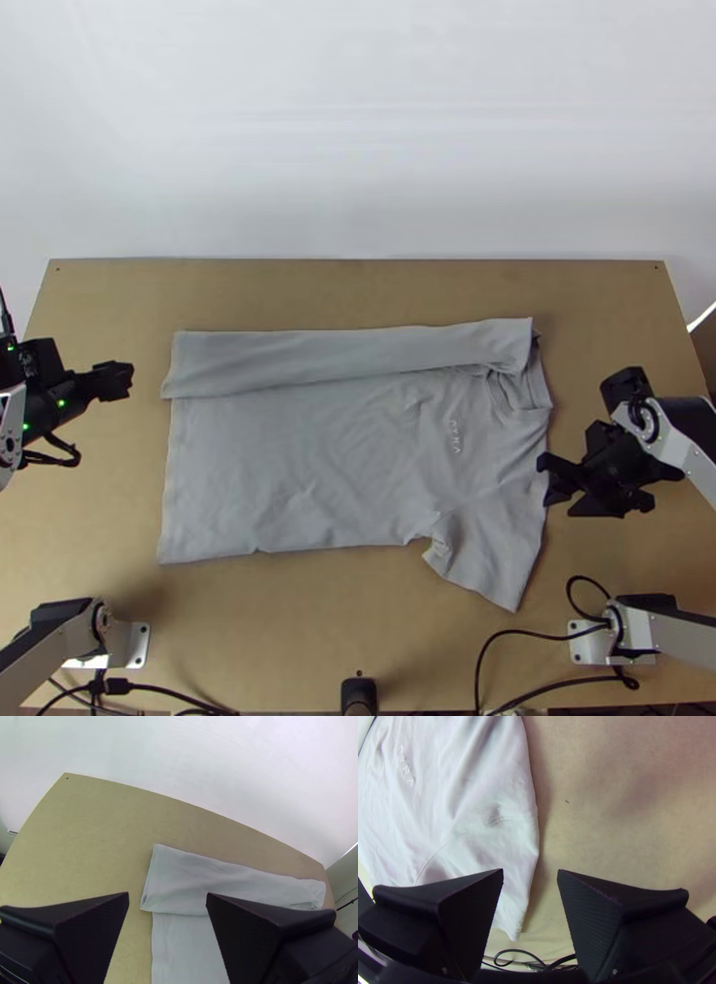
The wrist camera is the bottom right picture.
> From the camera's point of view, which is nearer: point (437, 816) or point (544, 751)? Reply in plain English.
Point (544, 751) is closest.
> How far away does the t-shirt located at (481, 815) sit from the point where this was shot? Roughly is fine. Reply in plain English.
150 millimetres.
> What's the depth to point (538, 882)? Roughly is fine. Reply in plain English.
Around 176 millimetres.
